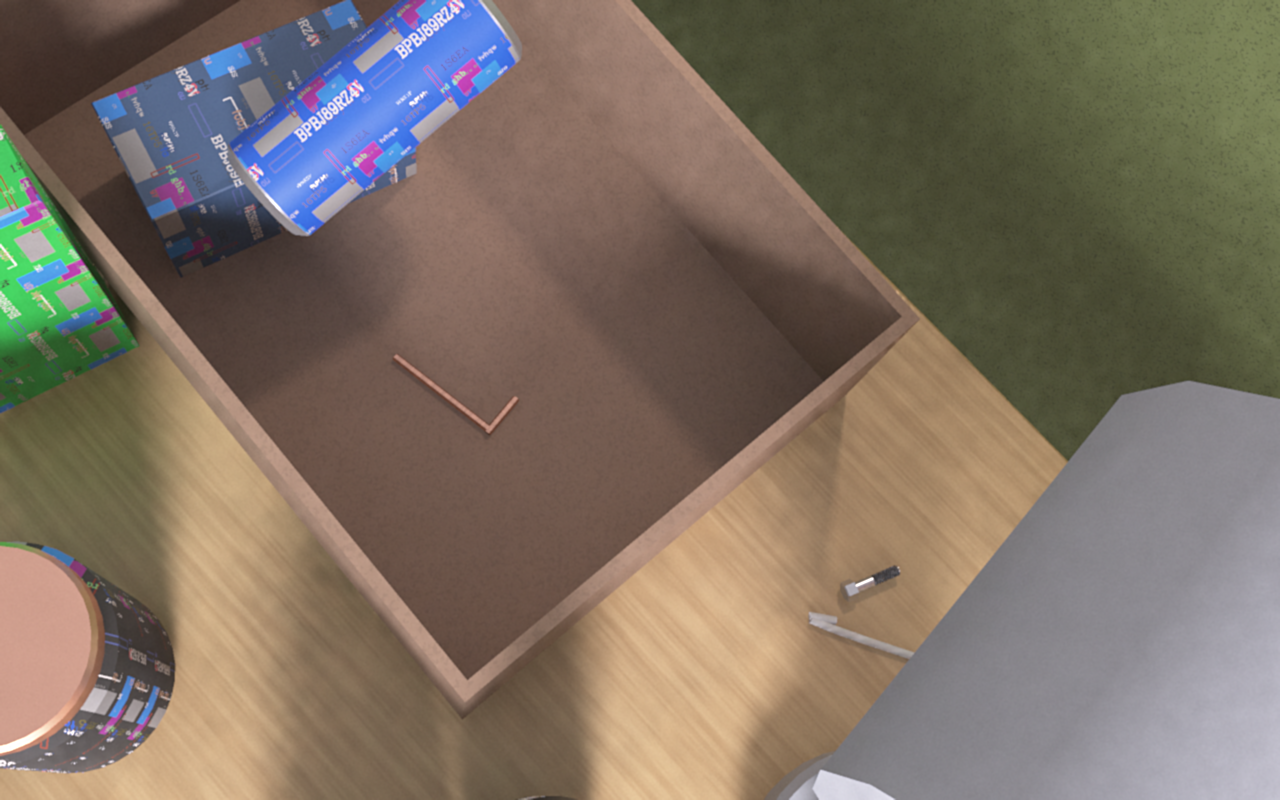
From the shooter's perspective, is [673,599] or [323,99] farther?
[673,599]

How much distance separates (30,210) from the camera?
0.519 meters

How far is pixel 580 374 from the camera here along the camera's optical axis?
0.707 m

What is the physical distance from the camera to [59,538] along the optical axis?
652mm

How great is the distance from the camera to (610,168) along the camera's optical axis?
742 mm

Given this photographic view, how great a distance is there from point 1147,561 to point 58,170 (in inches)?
24.20

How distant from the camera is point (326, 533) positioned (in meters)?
0.560

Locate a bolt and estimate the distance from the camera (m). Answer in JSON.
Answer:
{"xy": [866, 583], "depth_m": 0.691}

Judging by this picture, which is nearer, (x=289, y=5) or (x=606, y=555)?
(x=606, y=555)

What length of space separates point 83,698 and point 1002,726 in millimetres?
386

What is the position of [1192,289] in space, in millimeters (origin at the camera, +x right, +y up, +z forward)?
(402, 80, 994)

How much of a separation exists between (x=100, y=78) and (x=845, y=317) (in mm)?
403

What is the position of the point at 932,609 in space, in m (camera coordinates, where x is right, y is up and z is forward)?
(0.150, -0.107, 0.700)

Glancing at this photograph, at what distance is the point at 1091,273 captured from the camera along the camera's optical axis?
3.516 feet

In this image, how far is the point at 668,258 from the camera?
0.732m

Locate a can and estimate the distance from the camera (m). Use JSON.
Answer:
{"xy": [371, 106], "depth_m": 0.592}

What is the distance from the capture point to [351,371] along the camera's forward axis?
27.20 inches

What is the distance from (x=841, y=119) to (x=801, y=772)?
2.317ft

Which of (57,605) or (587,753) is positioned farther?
(587,753)
